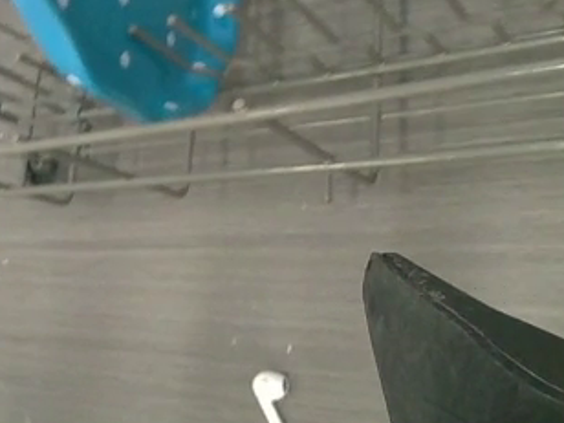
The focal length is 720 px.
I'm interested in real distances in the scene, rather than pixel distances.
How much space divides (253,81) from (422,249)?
14.5cm

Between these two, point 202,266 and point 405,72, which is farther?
point 202,266

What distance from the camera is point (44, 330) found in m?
0.474

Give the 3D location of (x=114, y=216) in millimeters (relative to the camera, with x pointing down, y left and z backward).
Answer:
(4, 111, -464)

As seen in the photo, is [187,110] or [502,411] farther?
[187,110]

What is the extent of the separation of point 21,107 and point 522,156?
14.05 inches

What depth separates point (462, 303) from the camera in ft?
0.383

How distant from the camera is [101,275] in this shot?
18.11 inches

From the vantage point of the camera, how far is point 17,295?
1.614 ft

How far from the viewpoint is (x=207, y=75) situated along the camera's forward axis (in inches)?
14.57

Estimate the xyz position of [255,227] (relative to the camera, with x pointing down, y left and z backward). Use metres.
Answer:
(0.009, 0.016, -0.415)

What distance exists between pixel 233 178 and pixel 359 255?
92 millimetres

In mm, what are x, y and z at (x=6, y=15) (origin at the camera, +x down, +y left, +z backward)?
(-159, 223, -551)

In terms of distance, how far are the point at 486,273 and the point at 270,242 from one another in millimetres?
117

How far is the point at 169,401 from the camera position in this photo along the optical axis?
1.376 feet

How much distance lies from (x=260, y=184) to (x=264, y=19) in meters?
0.103

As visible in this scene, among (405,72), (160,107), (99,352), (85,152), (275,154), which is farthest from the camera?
(85,152)

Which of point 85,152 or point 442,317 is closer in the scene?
point 442,317

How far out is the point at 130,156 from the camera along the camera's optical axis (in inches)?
18.43

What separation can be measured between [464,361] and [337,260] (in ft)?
0.939

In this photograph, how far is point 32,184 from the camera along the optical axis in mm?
475

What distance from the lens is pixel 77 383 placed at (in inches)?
17.84

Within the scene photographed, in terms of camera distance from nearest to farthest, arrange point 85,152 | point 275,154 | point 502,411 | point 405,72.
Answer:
point 502,411, point 405,72, point 275,154, point 85,152
